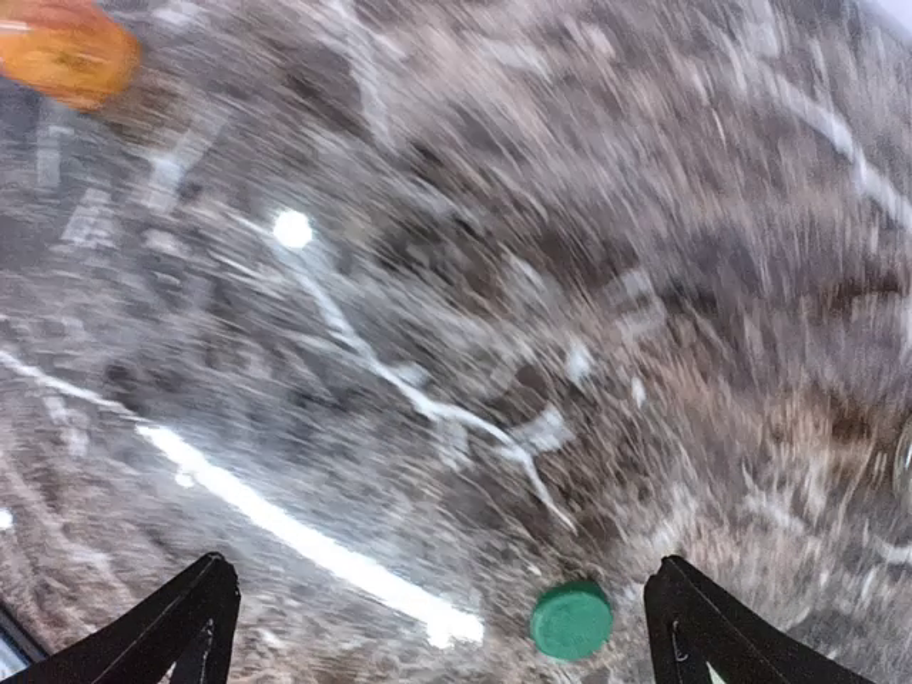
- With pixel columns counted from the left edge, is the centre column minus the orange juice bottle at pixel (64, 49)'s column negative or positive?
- positive
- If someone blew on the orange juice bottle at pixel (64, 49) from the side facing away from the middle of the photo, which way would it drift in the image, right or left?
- right
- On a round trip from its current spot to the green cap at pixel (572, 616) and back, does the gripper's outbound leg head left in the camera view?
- no
